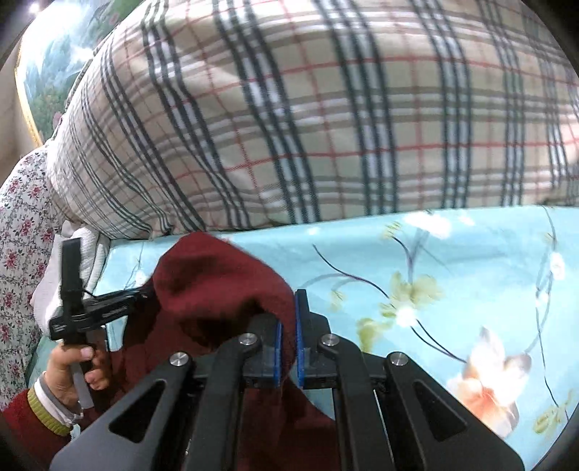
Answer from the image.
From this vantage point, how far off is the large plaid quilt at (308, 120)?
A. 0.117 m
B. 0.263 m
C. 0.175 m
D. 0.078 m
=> C. 0.175 m
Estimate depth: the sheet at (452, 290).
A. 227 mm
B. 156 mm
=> B. 156 mm
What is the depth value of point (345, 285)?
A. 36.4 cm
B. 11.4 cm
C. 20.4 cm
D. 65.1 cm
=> C. 20.4 cm
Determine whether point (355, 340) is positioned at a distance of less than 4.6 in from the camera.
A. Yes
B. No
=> B. No
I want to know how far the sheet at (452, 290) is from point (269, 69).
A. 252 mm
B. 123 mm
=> A. 252 mm
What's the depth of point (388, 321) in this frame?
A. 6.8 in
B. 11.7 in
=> A. 6.8 in
